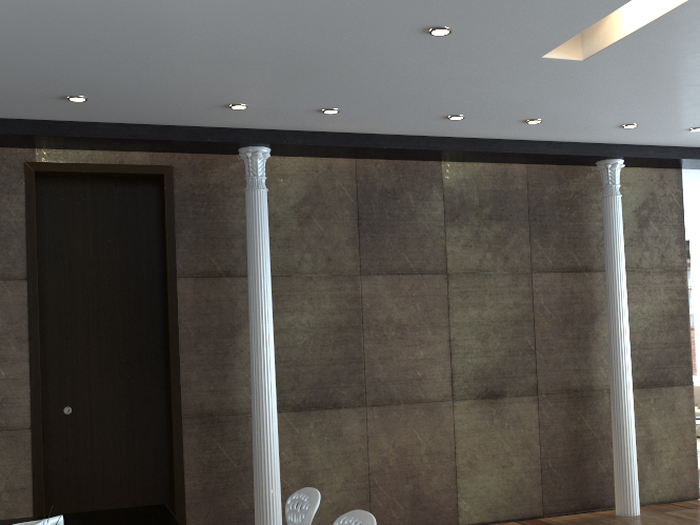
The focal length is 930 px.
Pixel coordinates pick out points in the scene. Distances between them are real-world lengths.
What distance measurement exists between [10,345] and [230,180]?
190 cm

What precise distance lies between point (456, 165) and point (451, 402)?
1.89 metres

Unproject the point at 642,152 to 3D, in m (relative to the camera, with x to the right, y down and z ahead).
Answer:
(2.38, -0.90, 7.51)

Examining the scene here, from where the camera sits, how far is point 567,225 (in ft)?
25.3

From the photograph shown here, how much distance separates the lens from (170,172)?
6.81 m

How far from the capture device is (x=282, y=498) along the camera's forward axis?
681cm

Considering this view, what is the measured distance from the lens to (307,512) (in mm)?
3895

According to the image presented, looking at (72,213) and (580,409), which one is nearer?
(72,213)

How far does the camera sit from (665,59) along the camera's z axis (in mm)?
5221

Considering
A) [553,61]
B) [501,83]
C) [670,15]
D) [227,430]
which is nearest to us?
[670,15]

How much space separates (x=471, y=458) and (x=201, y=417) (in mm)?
2137

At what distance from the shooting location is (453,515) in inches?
283

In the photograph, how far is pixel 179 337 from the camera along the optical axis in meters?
6.71

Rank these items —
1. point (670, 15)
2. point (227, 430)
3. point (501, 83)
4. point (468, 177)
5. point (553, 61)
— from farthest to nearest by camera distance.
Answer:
point (468, 177) → point (227, 430) → point (501, 83) → point (553, 61) → point (670, 15)

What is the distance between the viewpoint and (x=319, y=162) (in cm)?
715

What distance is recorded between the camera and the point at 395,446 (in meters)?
7.09

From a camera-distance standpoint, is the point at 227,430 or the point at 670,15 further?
the point at 227,430

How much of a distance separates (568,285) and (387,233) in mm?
1638

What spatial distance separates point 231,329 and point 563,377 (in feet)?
9.07

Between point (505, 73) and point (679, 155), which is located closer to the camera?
point (505, 73)

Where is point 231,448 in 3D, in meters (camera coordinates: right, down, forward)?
(-0.86, 1.34, 6.74)

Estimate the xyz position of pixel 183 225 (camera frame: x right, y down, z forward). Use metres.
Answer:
(-1.19, -0.26, 6.80)

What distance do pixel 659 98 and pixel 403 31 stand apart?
2.26 meters
